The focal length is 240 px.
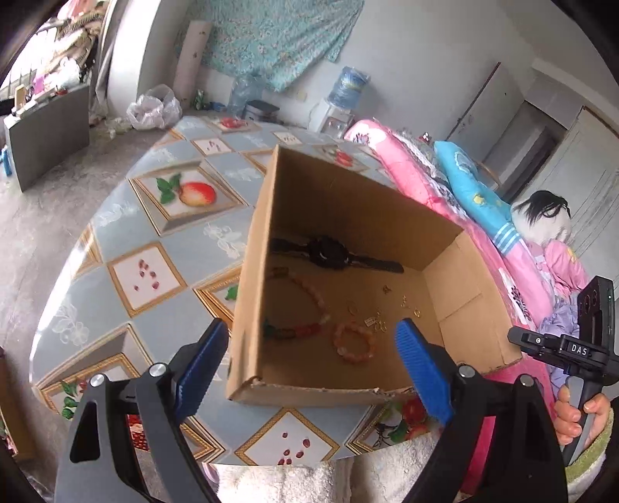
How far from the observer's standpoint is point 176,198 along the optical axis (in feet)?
0.902

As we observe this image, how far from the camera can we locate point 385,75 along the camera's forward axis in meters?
1.610

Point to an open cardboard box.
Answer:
[251, 271]

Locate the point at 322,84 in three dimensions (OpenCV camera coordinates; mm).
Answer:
(108, -1565, 1688)

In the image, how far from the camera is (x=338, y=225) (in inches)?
12.26

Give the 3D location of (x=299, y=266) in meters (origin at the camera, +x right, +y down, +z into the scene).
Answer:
(-0.013, 0.006, 0.287)

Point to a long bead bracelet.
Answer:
(306, 306)

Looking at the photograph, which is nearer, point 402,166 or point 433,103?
point 402,166

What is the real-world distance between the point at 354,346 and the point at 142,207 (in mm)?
310

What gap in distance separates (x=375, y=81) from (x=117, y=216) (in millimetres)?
2304

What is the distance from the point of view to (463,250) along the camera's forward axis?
0.314 m

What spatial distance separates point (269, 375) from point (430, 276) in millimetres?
312

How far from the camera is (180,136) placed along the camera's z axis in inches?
14.38

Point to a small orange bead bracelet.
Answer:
[354,342]

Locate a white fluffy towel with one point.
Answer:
[321, 480]

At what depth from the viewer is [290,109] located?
184.0cm

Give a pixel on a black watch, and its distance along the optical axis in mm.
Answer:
(329,252), 305 mm

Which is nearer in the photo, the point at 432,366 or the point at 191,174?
the point at 432,366

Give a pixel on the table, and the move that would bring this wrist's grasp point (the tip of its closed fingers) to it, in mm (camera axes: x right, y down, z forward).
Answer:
(147, 271), offset (-166, -25, 71)

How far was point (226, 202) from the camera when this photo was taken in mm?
310

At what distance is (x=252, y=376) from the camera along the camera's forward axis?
0.087 meters

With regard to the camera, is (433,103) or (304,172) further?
(433,103)

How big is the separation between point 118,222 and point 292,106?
2.102 m
